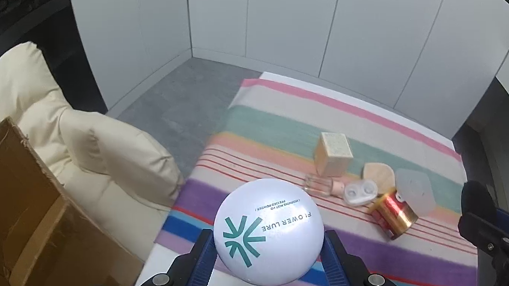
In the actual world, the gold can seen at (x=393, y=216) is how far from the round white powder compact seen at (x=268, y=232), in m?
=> 0.251 m
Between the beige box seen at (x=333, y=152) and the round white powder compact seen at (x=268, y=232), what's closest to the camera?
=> the round white powder compact
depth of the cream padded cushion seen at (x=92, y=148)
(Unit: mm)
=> 325 mm
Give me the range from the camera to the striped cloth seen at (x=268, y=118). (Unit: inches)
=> 17.1 in
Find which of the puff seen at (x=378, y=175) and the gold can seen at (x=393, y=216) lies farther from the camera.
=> the puff
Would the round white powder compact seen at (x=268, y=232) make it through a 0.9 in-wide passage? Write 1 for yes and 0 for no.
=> 0
